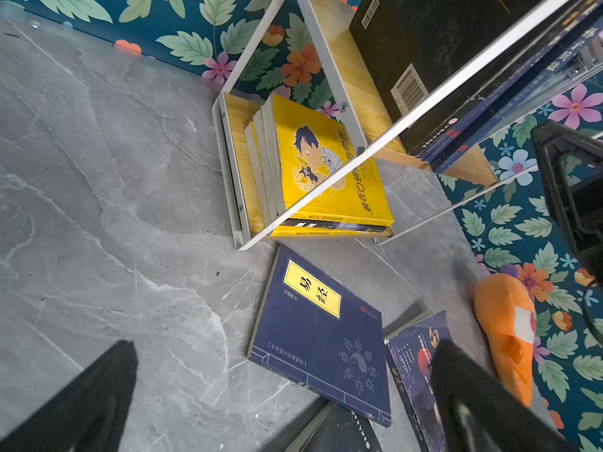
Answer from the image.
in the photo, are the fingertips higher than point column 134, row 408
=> yes
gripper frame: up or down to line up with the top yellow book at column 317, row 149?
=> down
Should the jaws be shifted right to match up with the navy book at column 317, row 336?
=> yes
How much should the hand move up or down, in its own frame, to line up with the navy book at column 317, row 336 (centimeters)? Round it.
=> 22 cm down
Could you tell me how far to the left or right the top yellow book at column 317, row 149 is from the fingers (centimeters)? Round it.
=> 5 cm right
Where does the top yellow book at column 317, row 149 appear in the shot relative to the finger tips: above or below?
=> above
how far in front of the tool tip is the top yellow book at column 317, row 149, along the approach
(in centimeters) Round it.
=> 32 cm
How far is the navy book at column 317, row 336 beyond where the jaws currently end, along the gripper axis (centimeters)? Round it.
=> 18 cm
